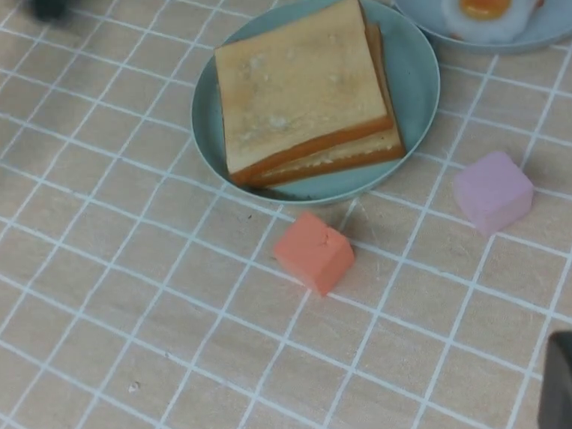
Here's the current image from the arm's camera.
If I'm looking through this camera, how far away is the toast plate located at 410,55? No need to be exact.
It's roughly 51 centimetres from the lens.
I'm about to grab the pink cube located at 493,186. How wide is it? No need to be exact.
About 4 centimetres, judging by the image.
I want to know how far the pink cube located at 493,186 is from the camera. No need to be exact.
42 centimetres or so.
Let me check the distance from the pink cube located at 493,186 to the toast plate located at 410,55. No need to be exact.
About 14 centimetres.
